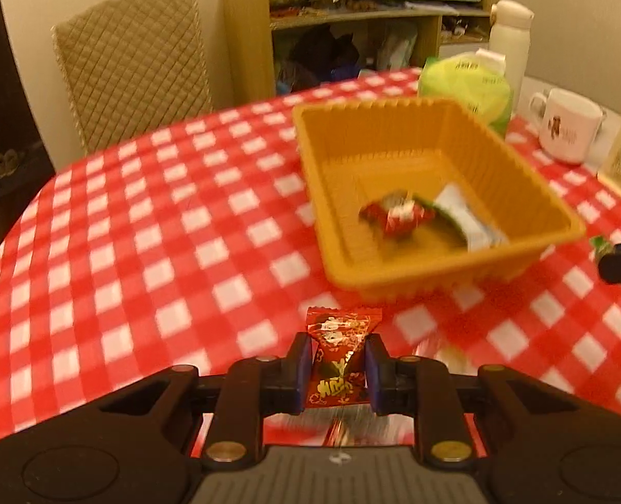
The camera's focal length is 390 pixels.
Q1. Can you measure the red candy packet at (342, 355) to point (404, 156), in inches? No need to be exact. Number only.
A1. 15

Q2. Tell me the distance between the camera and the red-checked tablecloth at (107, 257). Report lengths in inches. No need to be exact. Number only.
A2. 14

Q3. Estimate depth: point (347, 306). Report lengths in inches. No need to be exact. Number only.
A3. 12

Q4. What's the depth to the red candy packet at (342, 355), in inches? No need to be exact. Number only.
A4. 6

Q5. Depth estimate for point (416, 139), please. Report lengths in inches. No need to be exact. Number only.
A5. 18

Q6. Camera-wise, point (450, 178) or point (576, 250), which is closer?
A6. point (576, 250)

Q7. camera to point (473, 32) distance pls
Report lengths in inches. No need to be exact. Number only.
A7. 46

